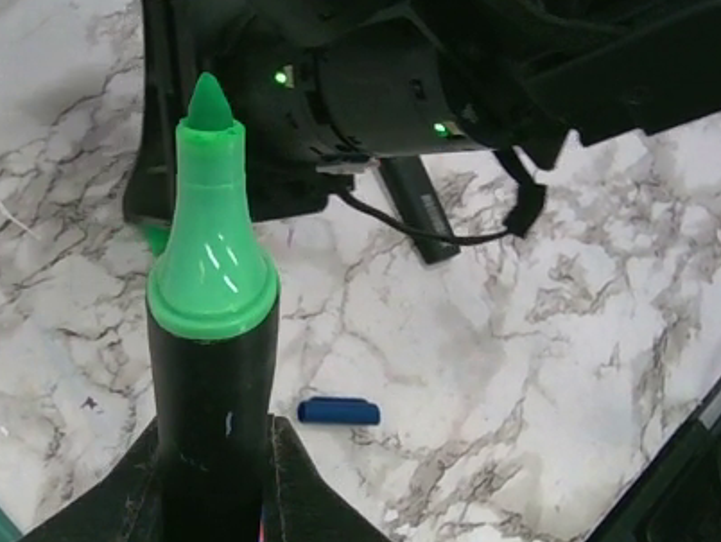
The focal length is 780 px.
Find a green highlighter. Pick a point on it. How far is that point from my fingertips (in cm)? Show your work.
Where the fingertips would meet: pixel (222, 432), depth: about 14.9 cm
Green highlighter: pixel (210, 298), depth: about 9.1 cm
Forward = object depth - fingertip depth = 9.1 - 14.9 = -5.8 cm
Right of the fingertips: about 0.1 cm
Down from the fingertips: about -2.3 cm
Distance = sqrt(forward^2 + right^2 + down^2) = sqrt((-5.8)^2 + 0.1^2 + (-2.3)^2) = 6.2 cm
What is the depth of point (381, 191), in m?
0.458
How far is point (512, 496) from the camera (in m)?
0.421
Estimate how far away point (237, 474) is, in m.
0.105
